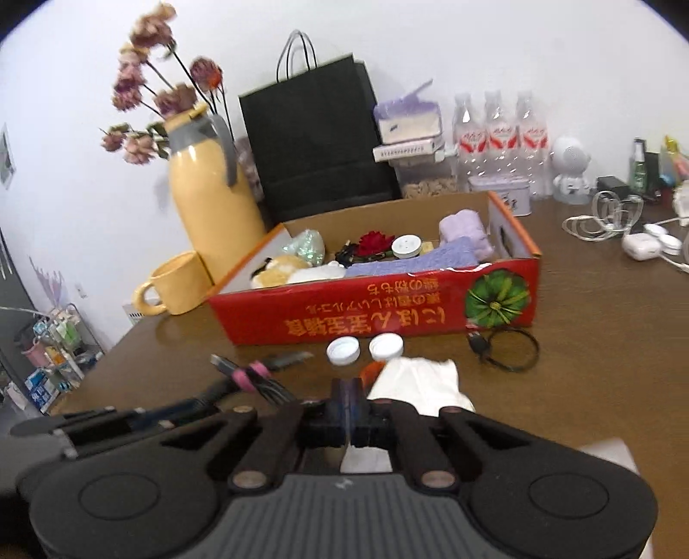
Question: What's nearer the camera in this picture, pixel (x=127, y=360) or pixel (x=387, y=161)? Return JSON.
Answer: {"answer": "pixel (x=127, y=360)"}

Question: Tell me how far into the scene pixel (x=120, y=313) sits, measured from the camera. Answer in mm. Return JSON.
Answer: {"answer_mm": 1191}

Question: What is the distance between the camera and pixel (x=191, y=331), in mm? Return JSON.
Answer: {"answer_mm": 423}

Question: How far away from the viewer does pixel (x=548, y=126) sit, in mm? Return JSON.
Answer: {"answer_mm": 457}

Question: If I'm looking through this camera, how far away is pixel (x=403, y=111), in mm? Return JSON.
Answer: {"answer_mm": 424}

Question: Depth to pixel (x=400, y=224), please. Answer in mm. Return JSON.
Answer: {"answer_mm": 449}

